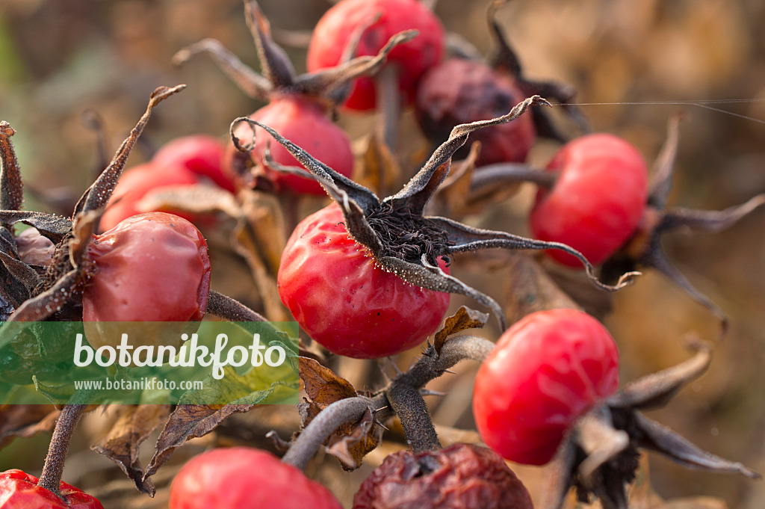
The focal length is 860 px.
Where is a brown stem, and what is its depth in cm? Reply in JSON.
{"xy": [325, 428], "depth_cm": 10.9}
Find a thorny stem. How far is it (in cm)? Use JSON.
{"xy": [391, 403], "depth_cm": 12.2}
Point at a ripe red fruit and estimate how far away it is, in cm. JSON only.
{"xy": [245, 483], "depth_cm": 9.9}
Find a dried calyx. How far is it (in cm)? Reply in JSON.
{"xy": [426, 227], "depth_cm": 12.1}
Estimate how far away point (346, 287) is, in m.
0.12
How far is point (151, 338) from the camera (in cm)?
11.0
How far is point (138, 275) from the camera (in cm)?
10.7
